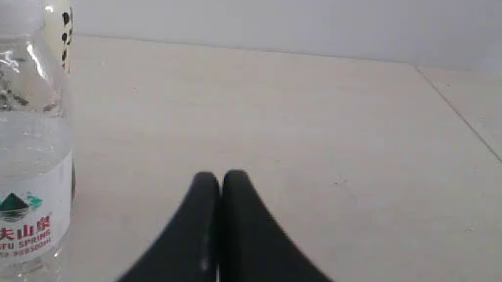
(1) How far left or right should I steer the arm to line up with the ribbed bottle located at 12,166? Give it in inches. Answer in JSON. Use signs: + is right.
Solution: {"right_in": -4.0}
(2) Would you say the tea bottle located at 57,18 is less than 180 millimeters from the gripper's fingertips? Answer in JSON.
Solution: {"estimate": false}
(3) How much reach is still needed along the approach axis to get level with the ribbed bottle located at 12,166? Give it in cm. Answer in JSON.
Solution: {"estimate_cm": 10.8}
